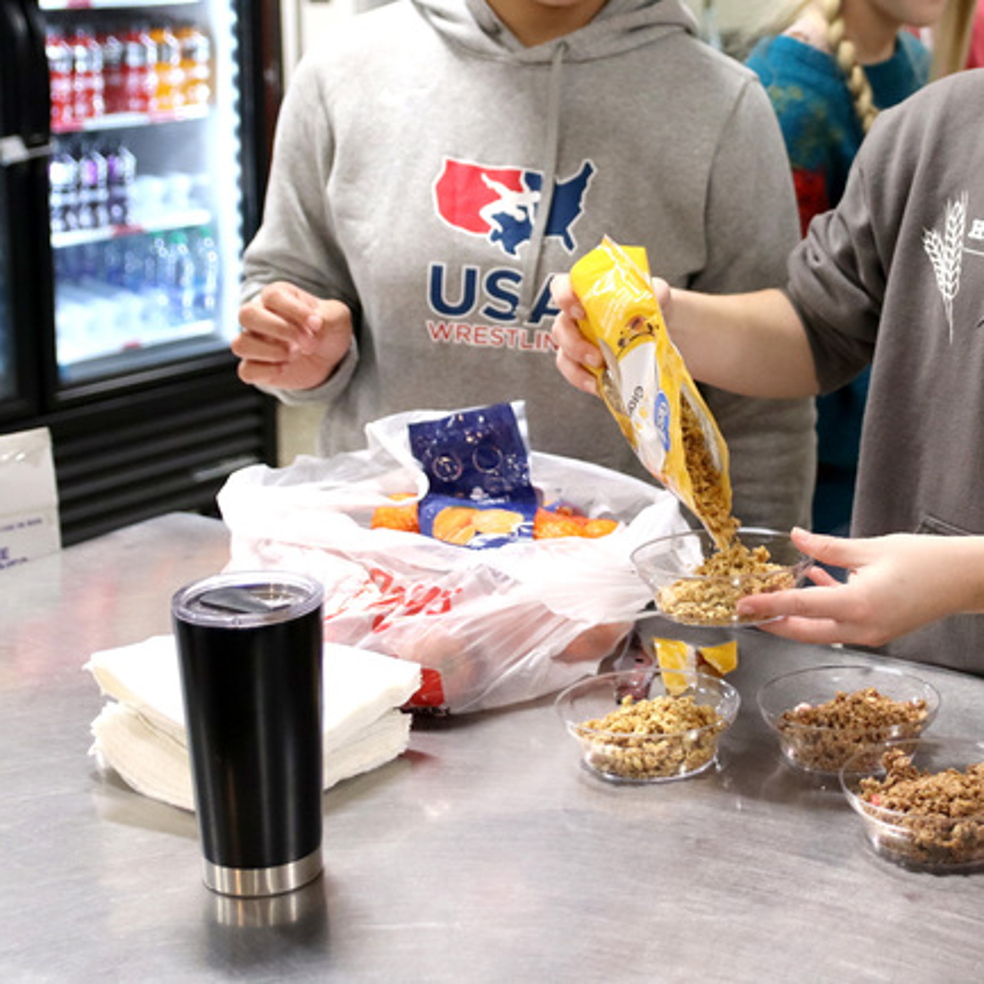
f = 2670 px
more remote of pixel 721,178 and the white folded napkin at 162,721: Pixel 721,178
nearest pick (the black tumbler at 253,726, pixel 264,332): The black tumbler at 253,726
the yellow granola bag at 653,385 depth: 1.90 meters
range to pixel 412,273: 2.30 meters
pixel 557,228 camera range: 2.32 meters
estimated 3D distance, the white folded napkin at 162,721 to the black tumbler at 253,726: 0.20 meters
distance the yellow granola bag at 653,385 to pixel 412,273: 0.47 meters
